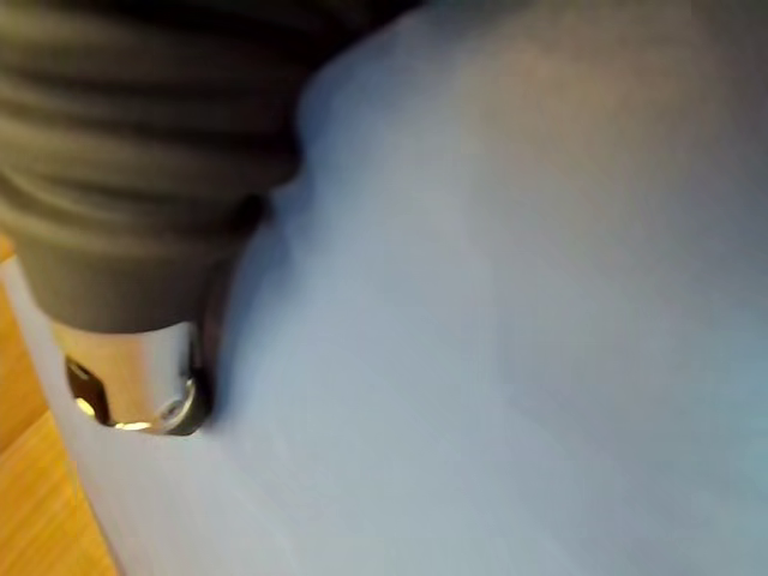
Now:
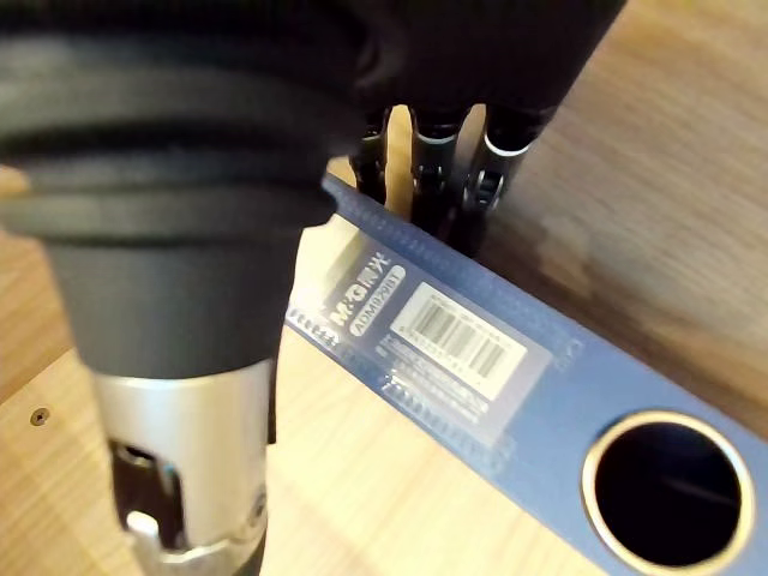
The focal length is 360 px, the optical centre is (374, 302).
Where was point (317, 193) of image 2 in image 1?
on the gripper
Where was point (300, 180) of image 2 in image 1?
on the gripper
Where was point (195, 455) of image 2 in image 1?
moved
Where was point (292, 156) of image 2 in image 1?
on the gripper
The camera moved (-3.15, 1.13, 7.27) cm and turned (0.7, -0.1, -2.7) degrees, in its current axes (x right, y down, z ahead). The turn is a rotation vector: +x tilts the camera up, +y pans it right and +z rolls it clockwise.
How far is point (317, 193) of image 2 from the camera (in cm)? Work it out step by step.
In image 1: it moves with the camera, so can't triangulate
Depth by eye ≈ 5.7 cm
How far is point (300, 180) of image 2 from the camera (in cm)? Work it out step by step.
In image 1: it moves with the camera, so can't triangulate
Depth by eye ≈ 5.3 cm
